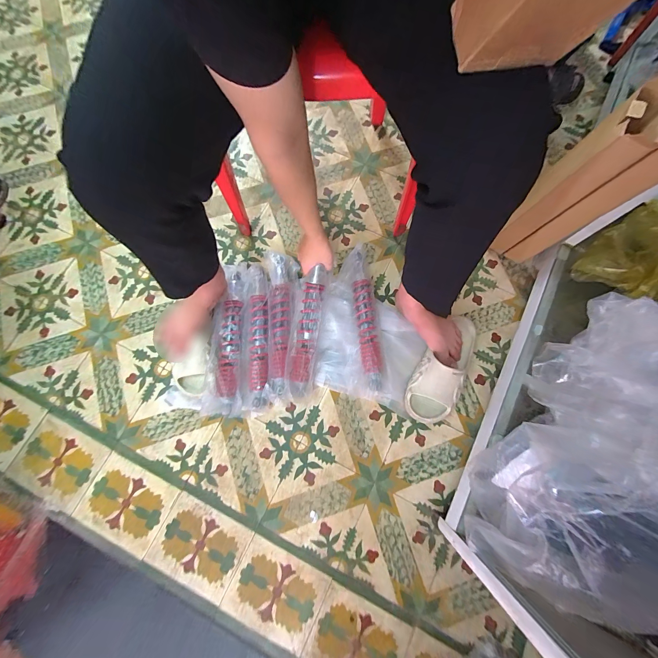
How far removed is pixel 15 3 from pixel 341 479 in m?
1.921

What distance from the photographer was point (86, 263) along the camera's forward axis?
2.685ft

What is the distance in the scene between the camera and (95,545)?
66.6 centimetres

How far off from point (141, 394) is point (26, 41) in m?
1.298

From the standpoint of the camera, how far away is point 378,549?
0.666 metres

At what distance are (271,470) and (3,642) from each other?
0.620 m

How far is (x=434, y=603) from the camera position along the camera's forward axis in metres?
0.639

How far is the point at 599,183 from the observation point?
543 mm

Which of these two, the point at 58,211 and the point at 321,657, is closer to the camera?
the point at 321,657

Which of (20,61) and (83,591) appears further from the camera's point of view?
(20,61)

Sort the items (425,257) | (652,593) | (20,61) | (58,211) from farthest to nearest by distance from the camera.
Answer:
(20,61)
(58,211)
(425,257)
(652,593)

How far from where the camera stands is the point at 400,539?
0.668 metres

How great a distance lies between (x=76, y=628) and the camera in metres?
0.614

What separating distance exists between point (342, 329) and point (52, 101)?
46.13 inches

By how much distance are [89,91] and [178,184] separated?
107mm

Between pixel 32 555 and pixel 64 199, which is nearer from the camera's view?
pixel 32 555

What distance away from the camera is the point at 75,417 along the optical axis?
0.729 m

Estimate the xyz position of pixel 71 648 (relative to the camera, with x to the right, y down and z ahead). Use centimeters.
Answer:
(-52.4, 65.0, 60.0)

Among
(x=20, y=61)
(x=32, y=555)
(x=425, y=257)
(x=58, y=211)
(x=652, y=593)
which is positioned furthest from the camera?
(x=20, y=61)

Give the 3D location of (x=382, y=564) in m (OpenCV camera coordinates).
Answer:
(0.120, 0.525, 0.657)

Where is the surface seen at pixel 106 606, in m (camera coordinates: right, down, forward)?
(-0.476, 0.594, 0.630)

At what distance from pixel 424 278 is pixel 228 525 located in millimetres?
706

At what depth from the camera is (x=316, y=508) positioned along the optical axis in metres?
0.684
